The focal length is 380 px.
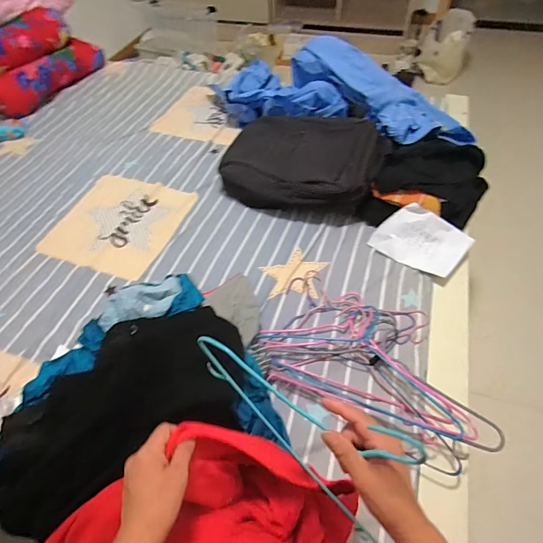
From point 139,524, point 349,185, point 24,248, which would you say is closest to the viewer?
point 139,524

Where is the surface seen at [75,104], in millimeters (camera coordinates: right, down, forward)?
(-758, -645, 1459)

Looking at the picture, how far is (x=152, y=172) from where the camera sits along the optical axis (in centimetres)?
118.8

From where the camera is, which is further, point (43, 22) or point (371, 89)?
point (43, 22)

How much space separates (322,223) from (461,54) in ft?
6.229

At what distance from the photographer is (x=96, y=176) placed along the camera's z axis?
3.877 ft

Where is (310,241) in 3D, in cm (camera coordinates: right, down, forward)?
(10.2, -7.7, 97.4)

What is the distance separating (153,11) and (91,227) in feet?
6.345

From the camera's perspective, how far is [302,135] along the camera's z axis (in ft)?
3.669

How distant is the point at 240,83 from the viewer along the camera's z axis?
1275mm

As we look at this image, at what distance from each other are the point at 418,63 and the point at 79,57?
1.879 m

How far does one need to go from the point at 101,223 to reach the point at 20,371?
1.399 feet

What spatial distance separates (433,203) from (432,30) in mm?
1906

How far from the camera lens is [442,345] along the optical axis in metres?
0.763

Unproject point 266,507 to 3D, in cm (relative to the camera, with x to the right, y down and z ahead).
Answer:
(-0.6, 31.2, 49.9)

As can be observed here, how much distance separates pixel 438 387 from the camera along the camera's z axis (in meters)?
0.709

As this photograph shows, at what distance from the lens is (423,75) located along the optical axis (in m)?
2.287

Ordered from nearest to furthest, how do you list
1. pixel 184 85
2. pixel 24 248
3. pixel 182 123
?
pixel 24 248, pixel 182 123, pixel 184 85

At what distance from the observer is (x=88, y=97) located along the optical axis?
1.503m

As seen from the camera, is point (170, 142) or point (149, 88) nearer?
point (170, 142)

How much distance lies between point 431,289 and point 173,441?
2.139ft

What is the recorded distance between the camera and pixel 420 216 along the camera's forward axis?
0.906 m

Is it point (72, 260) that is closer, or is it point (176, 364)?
point (176, 364)
